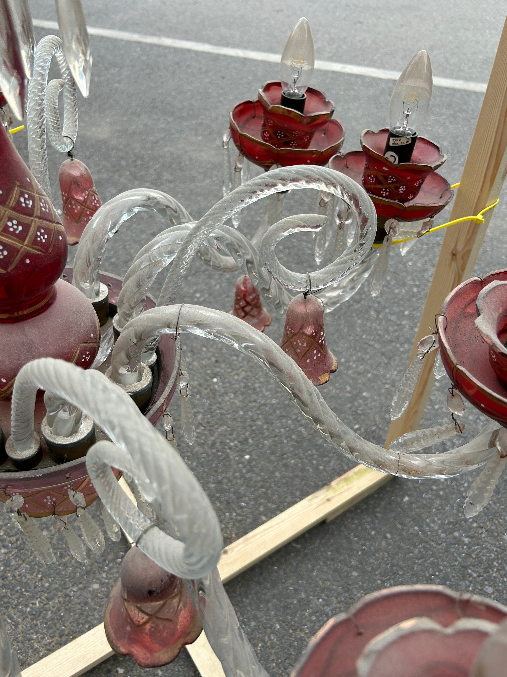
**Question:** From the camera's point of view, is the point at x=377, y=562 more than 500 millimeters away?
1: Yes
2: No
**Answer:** 1

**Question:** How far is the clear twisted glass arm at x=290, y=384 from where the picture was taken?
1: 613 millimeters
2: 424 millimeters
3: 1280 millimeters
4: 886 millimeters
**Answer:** 1

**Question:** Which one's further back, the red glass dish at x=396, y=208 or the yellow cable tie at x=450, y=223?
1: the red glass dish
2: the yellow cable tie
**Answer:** 2

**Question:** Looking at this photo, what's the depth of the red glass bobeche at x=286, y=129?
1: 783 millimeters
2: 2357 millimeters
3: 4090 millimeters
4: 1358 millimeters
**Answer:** 1

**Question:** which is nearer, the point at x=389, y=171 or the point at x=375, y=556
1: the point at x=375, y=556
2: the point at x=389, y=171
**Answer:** 2

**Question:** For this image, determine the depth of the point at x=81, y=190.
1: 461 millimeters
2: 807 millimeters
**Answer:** 2

